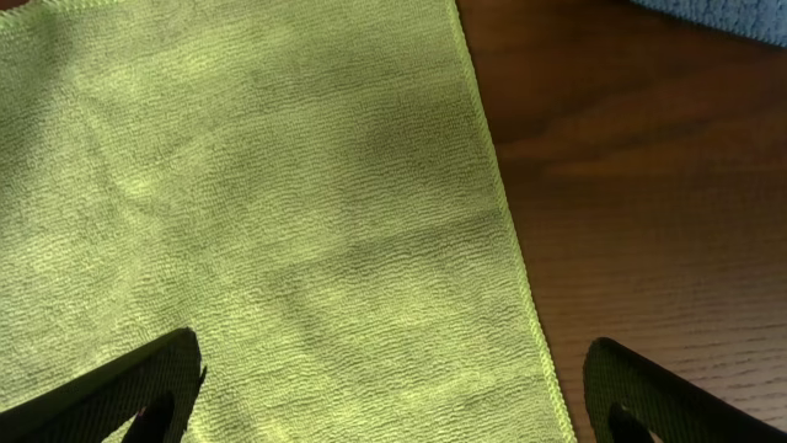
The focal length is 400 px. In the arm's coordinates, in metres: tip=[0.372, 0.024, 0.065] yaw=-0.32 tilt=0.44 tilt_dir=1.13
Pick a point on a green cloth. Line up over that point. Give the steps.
Green cloth: pixel (252, 198)
Spot straight below the gripper: (380, 304)
Offset right in the picture ≈ -0.054 m
Offset up in the picture ≈ 0.044 m
Picture right, in the arm's axes = (cos(yaw), sin(yaw)) = (cos(-0.32), sin(-0.32)) = (0.949, -0.315)
Picture up, in the arm's axes = (-sin(yaw), cos(yaw)) = (0.315, 0.949)
Move = offset right * picture right + offset up * picture up = -0.054 * (0.949, -0.315) + 0.044 * (0.315, 0.949) = (-0.037, 0.059) m
New position = tip + move = (0.372, 0.024) + (-0.037, 0.059) = (0.335, 0.083) m
Distance to move = sqrt((-0.037)^2 + 0.059^2) = 0.070 m
Lined up already (within 0.02 m)? 0.070 >= 0.02, so no
